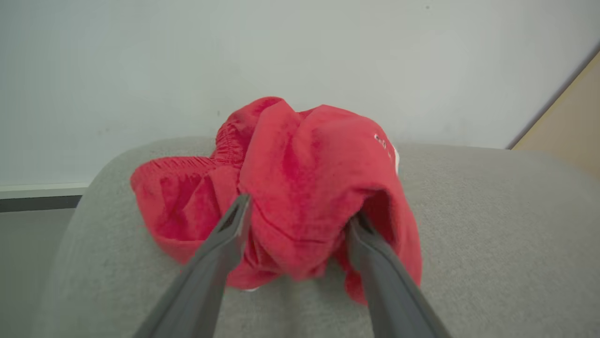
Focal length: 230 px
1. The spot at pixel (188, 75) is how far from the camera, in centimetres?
39.8cm
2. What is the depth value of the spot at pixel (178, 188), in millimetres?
126mm
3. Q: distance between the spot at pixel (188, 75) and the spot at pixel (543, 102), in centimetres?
108.6cm
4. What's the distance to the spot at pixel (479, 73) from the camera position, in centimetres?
59.3cm
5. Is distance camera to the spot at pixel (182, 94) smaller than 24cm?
no
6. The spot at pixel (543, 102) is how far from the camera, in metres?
0.718m
